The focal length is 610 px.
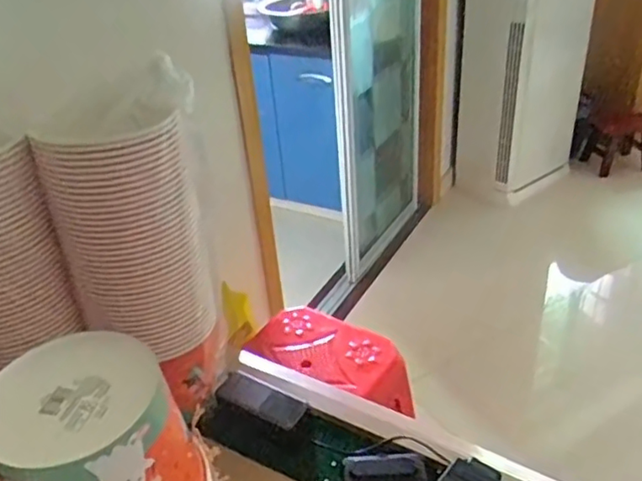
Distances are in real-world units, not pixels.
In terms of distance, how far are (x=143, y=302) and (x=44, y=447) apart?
1.172ft

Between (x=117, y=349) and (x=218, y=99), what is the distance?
101.4cm

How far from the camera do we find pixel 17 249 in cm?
69.4

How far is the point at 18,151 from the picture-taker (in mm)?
651

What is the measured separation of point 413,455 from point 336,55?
1.707 metres

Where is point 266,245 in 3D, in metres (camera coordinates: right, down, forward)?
(-0.147, 0.012, 1.641)

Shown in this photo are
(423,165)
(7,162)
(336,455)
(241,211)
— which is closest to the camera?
(7,162)

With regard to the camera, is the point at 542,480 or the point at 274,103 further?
the point at 274,103

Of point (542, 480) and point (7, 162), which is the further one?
point (542, 480)

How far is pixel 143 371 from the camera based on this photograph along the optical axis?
1.554ft

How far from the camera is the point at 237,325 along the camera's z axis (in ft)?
4.705

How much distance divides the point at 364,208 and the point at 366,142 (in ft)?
0.859

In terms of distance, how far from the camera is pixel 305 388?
2.922ft

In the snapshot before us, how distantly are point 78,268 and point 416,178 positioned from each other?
7.111 ft

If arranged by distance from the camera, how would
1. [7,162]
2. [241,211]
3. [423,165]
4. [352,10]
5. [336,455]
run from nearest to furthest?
[7,162]
[336,455]
[241,211]
[352,10]
[423,165]

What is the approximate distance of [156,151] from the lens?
67.4 cm

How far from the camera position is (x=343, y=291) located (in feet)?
7.767

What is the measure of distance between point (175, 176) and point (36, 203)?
16.4 cm

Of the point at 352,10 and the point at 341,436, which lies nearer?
the point at 341,436

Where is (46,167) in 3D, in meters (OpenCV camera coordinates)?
(-0.305, -0.081, 0.678)

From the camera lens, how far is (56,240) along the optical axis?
724 millimetres

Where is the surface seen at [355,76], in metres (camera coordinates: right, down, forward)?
(0.126, -0.598, 2.225)

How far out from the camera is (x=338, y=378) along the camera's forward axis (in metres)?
1.145
